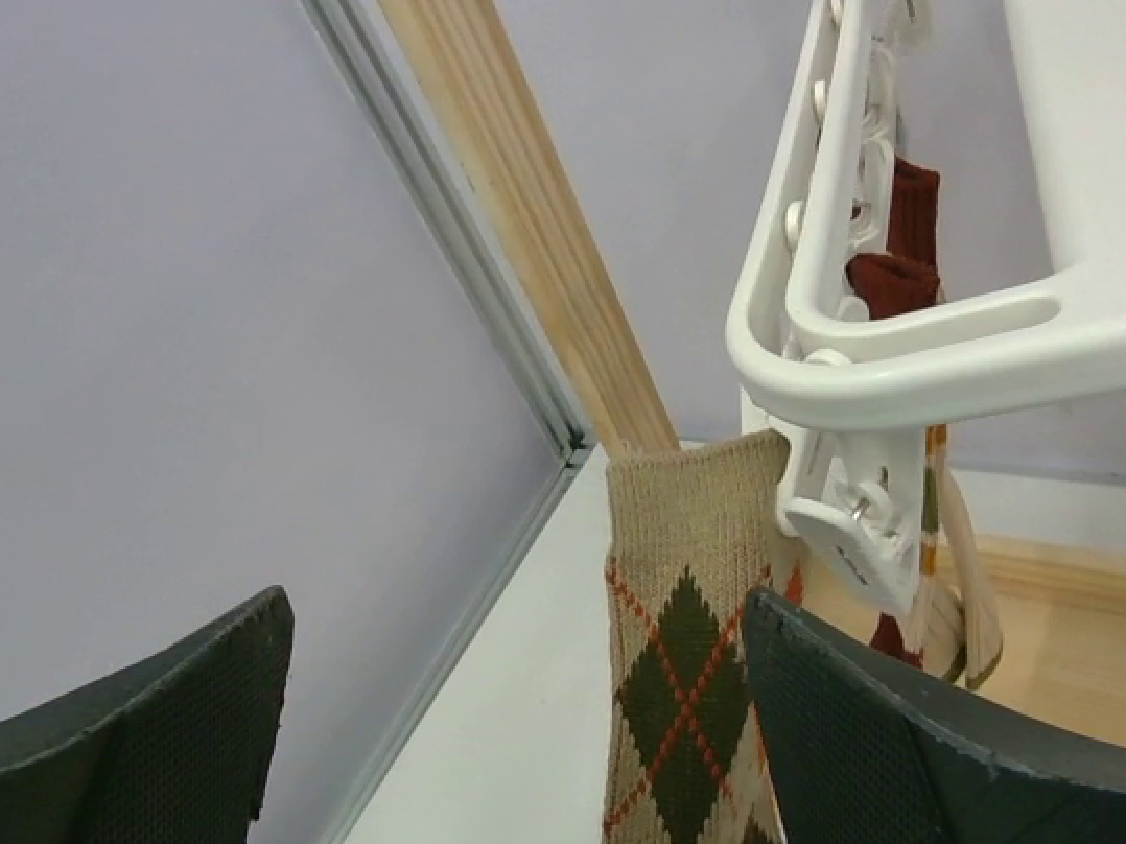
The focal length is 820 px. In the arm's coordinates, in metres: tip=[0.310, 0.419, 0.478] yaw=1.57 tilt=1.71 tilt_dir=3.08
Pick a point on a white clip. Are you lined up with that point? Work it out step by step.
White clip: at (851, 525)
Spot straight below the gripper: (626, 766)
Error right in the image ~ 0.064 m
Error up in the image ~ 0.032 m
Image right, in the arm's axes = (cos(yaw), sin(yaw)) = (cos(1.57), sin(1.57)) = (0.001, 1.000)
Image up, in the arm's axes = (-sin(yaw), cos(yaw)) = (-1.000, 0.001)
Move = error right * image right + error up * image up = 0.064 * (0.001, 1.000) + 0.032 * (-1.000, 0.001) = (-0.032, 0.064) m
Target = tip + move = (0.310, 0.419) + (-0.032, 0.064) = (0.278, 0.483) m
Distance to move = sqrt((-0.032)**2 + 0.064**2) = 0.072 m
Lined up (within 0.02 m)? 0.072 >= 0.02, so no
